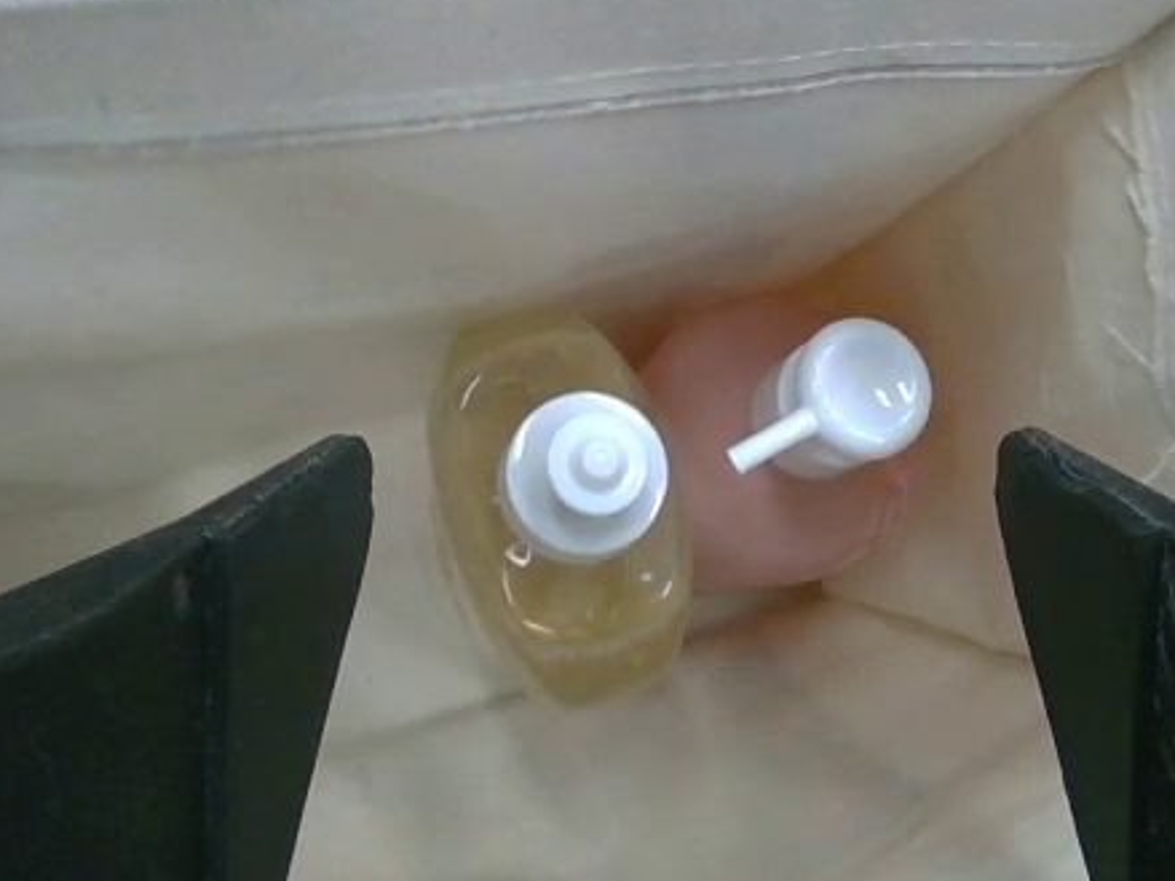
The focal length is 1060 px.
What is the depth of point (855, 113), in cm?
18.6
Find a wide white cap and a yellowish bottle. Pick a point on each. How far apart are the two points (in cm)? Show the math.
Wide white cap: at (584, 477), depth ≈ 18.3 cm
Yellowish bottle: at (568, 550), depth ≈ 18.8 cm
Difference in the image plane ≈ 1.4 cm
Depth difference = 18.8 - 18.3 = 0.5 cm
Straight-line distance = sqrt(difference in the image plane^2 + depth difference^2) = sqrt(1.4^2 + 0.5^2) = 1.5 cm
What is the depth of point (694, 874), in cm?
23.4
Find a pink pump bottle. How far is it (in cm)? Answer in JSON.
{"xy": [793, 411], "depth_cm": 22.9}
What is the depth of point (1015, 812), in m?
0.19
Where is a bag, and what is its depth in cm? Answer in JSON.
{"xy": [156, 231], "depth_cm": 16.9}
